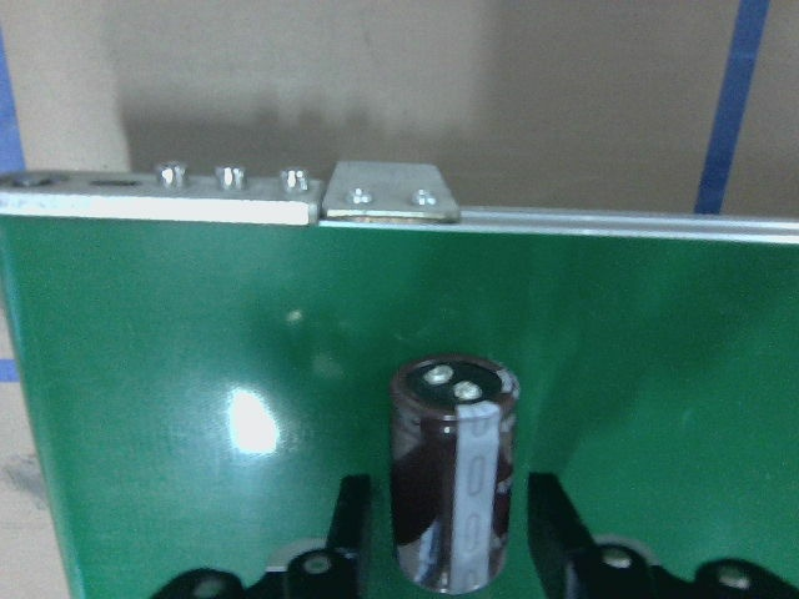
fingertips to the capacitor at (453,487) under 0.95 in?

No.

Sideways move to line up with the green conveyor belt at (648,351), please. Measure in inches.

Right: 2.1 in.

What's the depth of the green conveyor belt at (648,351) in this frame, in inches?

6.1 in.

